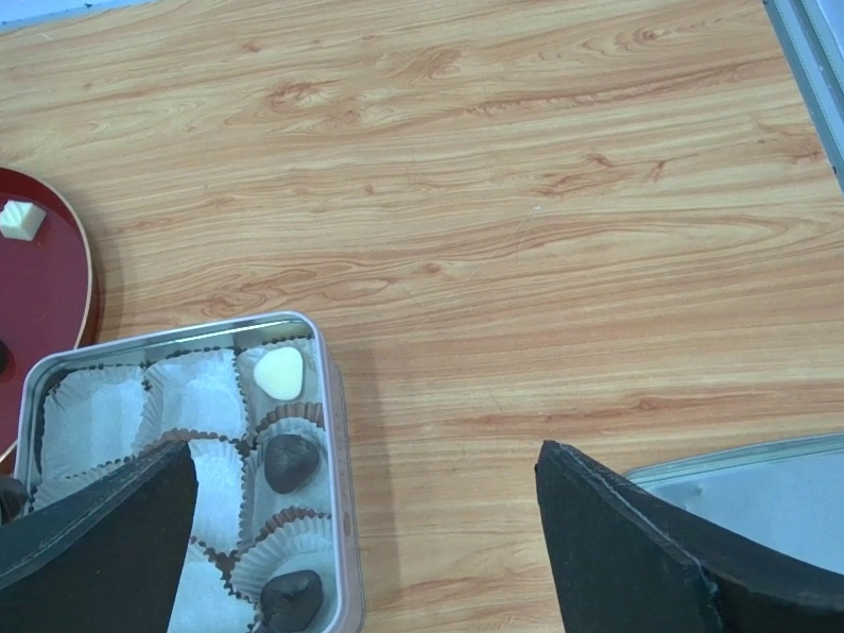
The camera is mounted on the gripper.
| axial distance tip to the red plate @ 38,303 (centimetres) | 27.9 |
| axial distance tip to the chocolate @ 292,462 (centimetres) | 13.0 |
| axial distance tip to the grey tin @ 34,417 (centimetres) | 16.0 |
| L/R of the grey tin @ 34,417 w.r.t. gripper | left |
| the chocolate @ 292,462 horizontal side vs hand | left |
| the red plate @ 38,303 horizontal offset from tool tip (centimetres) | left: 24.0 |
